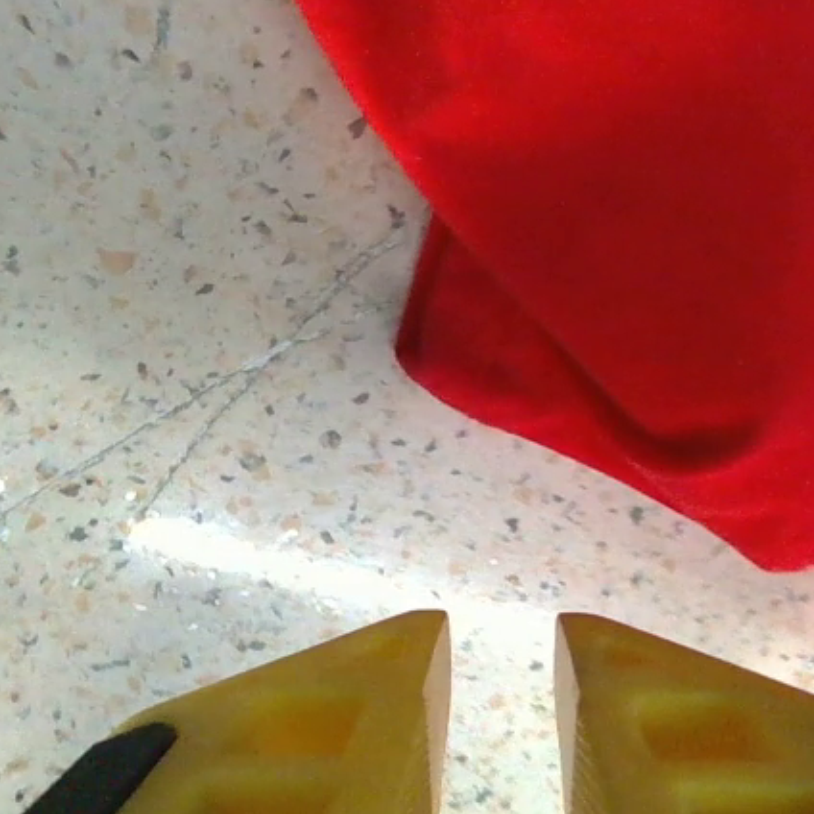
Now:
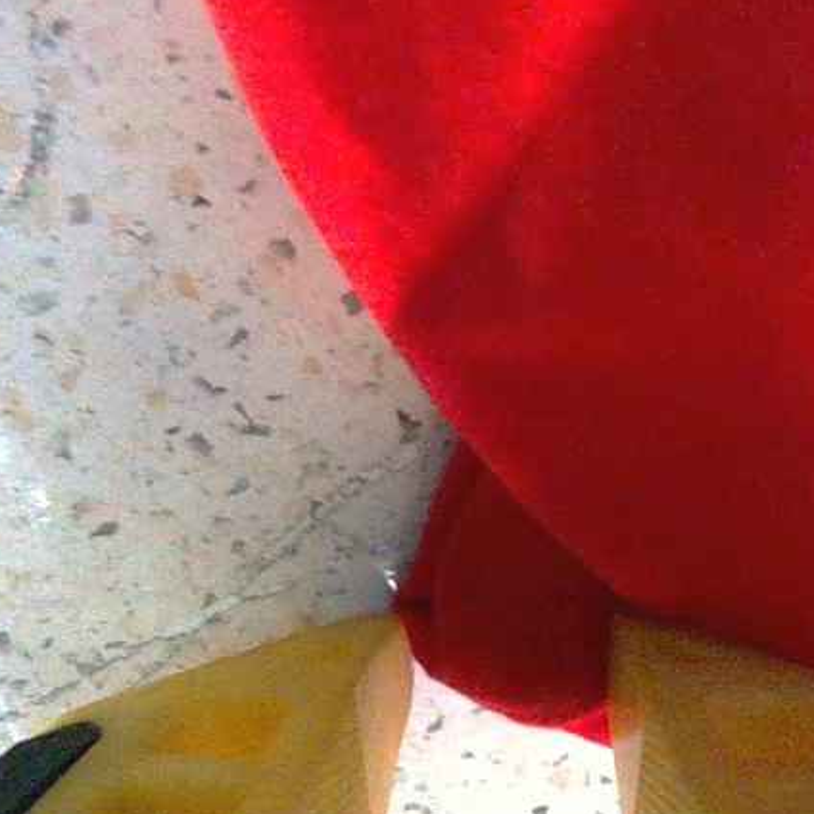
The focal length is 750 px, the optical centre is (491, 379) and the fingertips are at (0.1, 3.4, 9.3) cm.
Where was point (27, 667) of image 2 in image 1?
[158, 389]
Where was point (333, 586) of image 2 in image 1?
[353, 333]
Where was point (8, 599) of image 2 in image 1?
[145, 339]
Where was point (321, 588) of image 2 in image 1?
[346, 335]
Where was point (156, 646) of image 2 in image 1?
[239, 376]
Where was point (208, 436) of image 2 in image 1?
[268, 223]
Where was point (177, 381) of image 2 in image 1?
[248, 184]
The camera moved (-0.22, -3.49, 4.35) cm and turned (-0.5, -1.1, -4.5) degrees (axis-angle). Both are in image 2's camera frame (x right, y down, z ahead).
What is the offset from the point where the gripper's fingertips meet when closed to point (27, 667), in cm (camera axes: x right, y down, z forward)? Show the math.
Match in image 1: (158, 389)
Lens distortion: small
Corrected for the turn = (158, 389) rotated by (0.5, 1.1, 4.5) degrees = (176, 357)
Shift in y = 357 − 667 = -310 px
Pixels from centre = 357 − 379 = -22 px
Depth = (focal length × move down − pixels from centre × move ahead) ÷ shift = (750 × (-3.49) − (-22) × 4.35) ÷ (-310) = (-2617.5 − (-95.7)) ÷ (-310) = -2521.8 ÷ (-310) = 8.1 cm
Right of the camera = (x − centre x) × depth ÷ focal length = (27 − 491) × 8.1 ÷ 750 = -5.0 cm
Down from the camera = (y − centre y) × depth ÷ focal length = (667 − 379) × 8.1 ÷ 750 = 3.1 cm
Offset = (right, down, depth) − fingertips = (-5.0, 3.1, 8.1) − (0.1, 3.4, 9.3) = (-5.1, -0.3, -1.2) cm
Between the fingers? no
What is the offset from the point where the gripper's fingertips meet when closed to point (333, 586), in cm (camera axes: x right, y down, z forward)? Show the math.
Match in image 1: (353, 333)
Lens distortion: small
Corrected for the turn = (353, 333) rotated by (0.5, 1.1, 4.5) degrees = (372, 316)
Shift in y = 316 − 586 = -270 px
Pixels from centre = 316 − 379 = -63 px
Depth = (focal length × move down − pixels from centre × move ahead) ÷ shift = (750 × (-3.49) − (-63) × 4.35) ÷ (-270) = (-2617.5 − (-274.05)) ÷ (-270) = -2343.45 ÷ (-270) = 8.7 cm
Right of the camera = (x − centre x) × depth ÷ focal length = (333 − 491) × 8.7 ÷ 750 = -1.8 cm
Down from the camera = (y − centre y) × depth ÷ focal length = (586 − 379) × 8.7 ÷ 750 = 2.4 cm
Offset = (right, down, depth) − fingertips = (-1.8, 2.4, 8.7) − (0.1, 3.4, 9.3) = (-1.9, -1.0, -0.6) cm
Between the fingers? maybe
